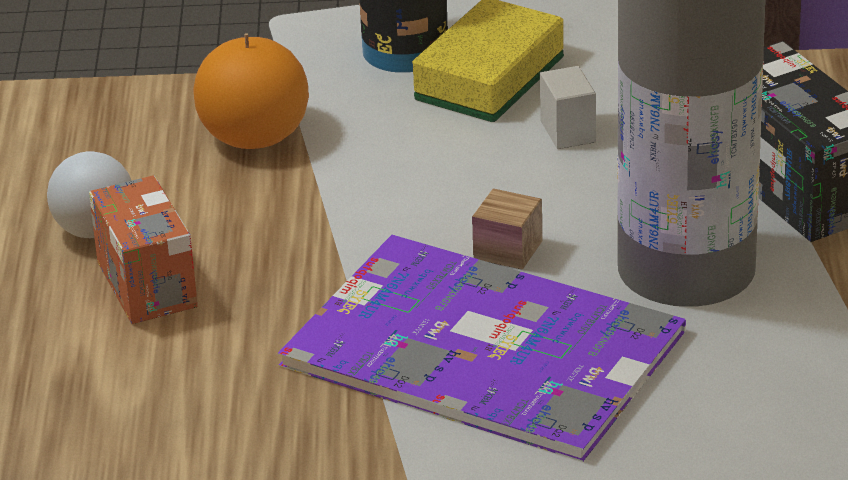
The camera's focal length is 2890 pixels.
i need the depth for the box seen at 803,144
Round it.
6 feet.

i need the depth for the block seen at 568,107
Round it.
6 feet.

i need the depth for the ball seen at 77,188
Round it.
6 feet.

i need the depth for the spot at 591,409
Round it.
6 feet.

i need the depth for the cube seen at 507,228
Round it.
6 feet.

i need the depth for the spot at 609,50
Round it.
7 feet.

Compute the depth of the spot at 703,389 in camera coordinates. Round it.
6 feet.

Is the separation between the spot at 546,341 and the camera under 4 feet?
No.

